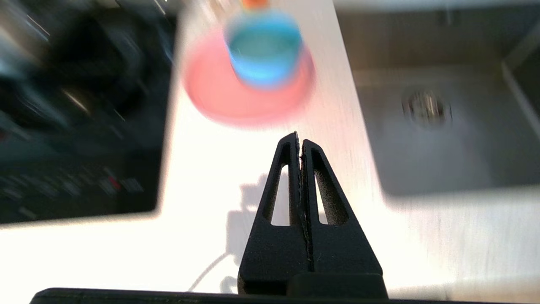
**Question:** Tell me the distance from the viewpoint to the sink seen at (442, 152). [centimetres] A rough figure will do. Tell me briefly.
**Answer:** The sink seen at (442, 152) is at a depth of 61 centimetres.

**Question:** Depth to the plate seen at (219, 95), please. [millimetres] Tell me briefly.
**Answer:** The distance from the camera to the plate seen at (219, 95) is 407 millimetres.

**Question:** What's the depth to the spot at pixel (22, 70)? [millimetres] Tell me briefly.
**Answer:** From the viewpoint of this photo, the spot at pixel (22, 70) is 415 millimetres away.

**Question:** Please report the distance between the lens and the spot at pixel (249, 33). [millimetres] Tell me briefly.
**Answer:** Measured from the camera, the spot at pixel (249, 33) is 410 millimetres away.

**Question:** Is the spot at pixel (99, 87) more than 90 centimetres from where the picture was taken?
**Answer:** no

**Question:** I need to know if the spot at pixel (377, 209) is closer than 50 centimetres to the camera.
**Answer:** yes

